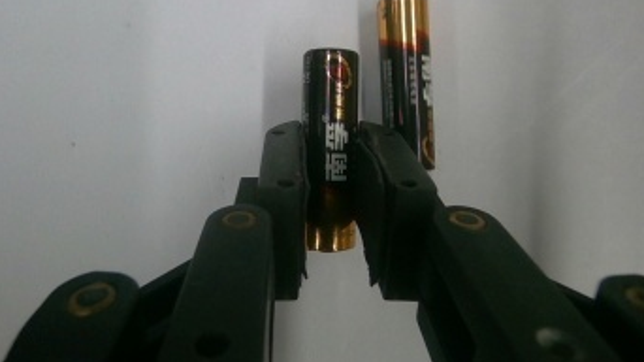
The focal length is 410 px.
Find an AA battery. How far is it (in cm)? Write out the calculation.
Pixel: (403, 23)
Edge pixels: (382, 82), (429, 80)
Span in pixels = sqrt((429 - 382)**2 + (82 - 80)**2) = 47 px
Physical span ~ 1.3 cm
Distance = focal length * physical span / span in pixels = 410 * 1.3 / 47 = 11.3 cm
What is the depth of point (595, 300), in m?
0.060
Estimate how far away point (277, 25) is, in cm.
12.1
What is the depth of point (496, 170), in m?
0.129
